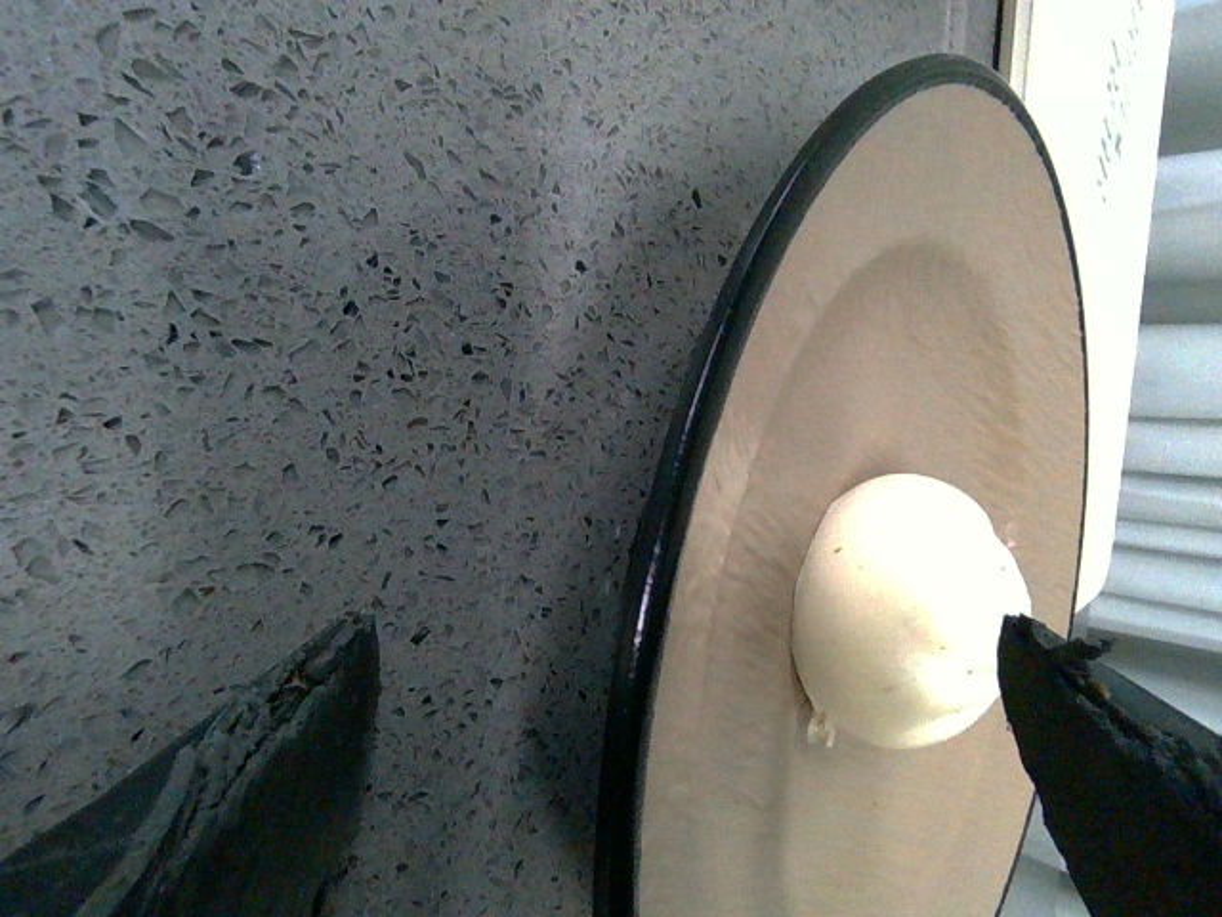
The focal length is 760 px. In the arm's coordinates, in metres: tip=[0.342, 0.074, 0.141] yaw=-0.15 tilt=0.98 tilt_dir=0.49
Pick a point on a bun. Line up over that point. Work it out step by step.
Bun: at (902, 614)
Spot straight below the gripper: (473, 599)
Gap right in the picture ≈ 0.060 m
Gap up in the picture ≈ -0.005 m
Picture right, in the arm's axes = (cos(yaw), sin(yaw)) = (cos(-0.15), sin(-0.15)) = (0.989, -0.149)
Picture up, in the arm's axes = (-sin(yaw), cos(yaw)) = (0.149, 0.989)
Move = gap right · picture right + gap up · picture up = 0.060 · (0.989, -0.149) + (-0.005) · (0.149, 0.989) = (0.059, -0.014) m
Target = tip + move = (0.342, 0.074) + (0.059, -0.014) = (0.401, 0.060) m
Length of the move = √(0.059² + (-0.014)²) = 0.061 m
Lined up before the move (within 0.02 m)? 0.061 ≥ 0.02, so no
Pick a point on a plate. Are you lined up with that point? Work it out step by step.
Plate: at (747, 629)
Spot straight below the gripper: (473, 599)
Gap right in the picture ≈ 0.049 m
Gap up in the picture ≈ -0.010 m
Picture right, in the arm's axes = (cos(yaw), sin(yaw)) = (cos(-0.15), sin(-0.15)) = (0.989, -0.149)
Picture up, in the arm's axes = (-sin(yaw), cos(yaw)) = (0.149, 0.989)
Move = gap right · picture right + gap up · picture up = 0.049 · (0.989, -0.149) + (-0.010) · (0.149, 0.989) = (0.047, -0.017) m
Target = tip + move = (0.342, 0.074) + (0.047, -0.017) = (0.389, 0.057) m
Length of the move = √(0.047² + (-0.017)²) = 0.050 m
Lined up (within 0.02 m)? 0.050 ≥ 0.02, so no
